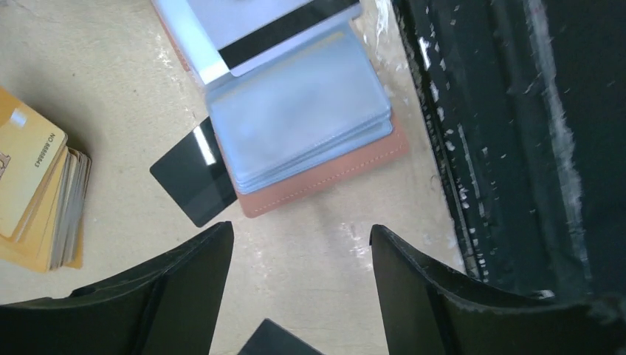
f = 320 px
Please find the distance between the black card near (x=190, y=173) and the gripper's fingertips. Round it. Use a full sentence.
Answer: The black card near (x=190, y=173) is located 11cm from the end effector's fingertips.
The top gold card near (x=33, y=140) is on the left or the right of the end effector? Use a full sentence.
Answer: In the photo, the top gold card near (x=33, y=140) is found to the left of the gripper.
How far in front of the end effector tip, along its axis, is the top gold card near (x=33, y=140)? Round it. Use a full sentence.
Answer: In the gripper's forward direction, the gap from the tips to the top gold card near (x=33, y=140) measures 6cm.
